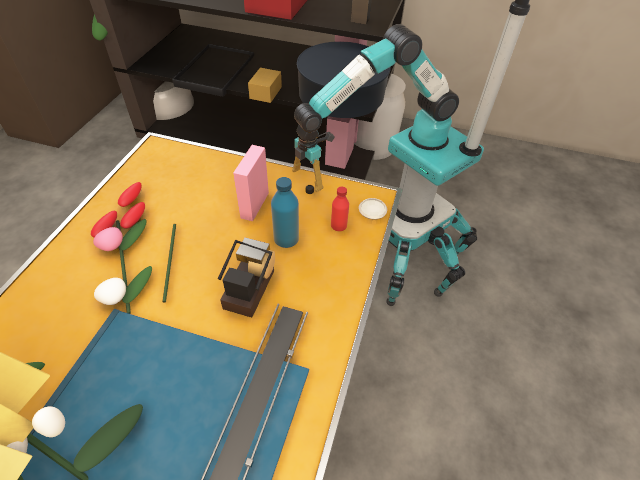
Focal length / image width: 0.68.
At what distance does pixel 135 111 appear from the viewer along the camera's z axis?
2962mm

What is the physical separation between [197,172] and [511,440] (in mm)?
1717

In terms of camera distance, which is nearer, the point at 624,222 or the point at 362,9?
the point at 362,9

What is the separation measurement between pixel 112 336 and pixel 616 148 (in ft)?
10.935

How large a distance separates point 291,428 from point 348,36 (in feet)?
5.934

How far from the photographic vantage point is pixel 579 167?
10.034 ft

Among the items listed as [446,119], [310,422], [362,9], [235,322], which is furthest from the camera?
[362,9]

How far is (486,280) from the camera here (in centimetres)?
240.8

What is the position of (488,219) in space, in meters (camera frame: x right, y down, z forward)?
(1.029, -0.125, 2.709)

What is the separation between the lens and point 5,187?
2.778m

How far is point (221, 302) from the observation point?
1347 millimetres

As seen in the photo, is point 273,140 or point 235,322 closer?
point 235,322

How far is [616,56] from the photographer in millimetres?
2668

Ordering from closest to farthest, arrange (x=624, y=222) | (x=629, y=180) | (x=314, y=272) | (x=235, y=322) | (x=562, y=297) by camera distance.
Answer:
(x=235, y=322), (x=314, y=272), (x=562, y=297), (x=624, y=222), (x=629, y=180)

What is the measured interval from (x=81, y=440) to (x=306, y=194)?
1.066 m

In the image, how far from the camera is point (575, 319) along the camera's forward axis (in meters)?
2.263

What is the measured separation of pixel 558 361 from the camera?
210.9 centimetres

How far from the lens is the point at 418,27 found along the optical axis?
2885mm

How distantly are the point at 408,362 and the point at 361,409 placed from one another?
323mm

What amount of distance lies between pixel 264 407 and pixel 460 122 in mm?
2754

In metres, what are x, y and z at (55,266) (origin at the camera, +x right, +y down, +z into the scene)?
(-0.876, 0.088, 1.469)

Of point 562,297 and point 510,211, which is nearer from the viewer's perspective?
point 562,297

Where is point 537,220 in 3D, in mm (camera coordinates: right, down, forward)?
(1332, -119, 2715)
